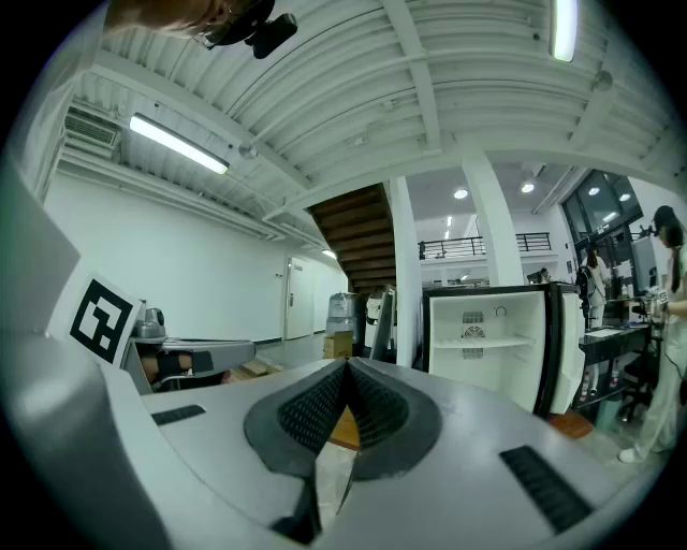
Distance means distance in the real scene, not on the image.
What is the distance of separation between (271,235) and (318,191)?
6.273 ft

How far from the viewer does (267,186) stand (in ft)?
8.348

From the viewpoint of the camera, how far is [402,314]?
172.6cm

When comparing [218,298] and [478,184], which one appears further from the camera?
[218,298]

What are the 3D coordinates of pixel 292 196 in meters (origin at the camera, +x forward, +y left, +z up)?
(2.797, 0.959, 1.570)

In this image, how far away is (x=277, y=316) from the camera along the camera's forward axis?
13.745 ft

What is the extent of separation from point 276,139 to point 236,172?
0.980 m

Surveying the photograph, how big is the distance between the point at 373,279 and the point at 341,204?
206.2 centimetres

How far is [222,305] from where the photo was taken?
3004 mm

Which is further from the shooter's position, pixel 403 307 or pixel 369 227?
pixel 369 227

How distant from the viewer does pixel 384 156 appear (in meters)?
1.919

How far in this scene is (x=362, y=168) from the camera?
2.072 meters

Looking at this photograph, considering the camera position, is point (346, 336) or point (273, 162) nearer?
point (273, 162)

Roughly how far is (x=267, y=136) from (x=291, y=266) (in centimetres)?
341.4

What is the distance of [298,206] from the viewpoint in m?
2.839

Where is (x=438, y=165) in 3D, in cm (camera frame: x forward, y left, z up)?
(176.5, -130.3, 154.7)

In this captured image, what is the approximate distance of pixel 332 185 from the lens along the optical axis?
2.326 metres

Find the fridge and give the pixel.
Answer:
(492, 333)
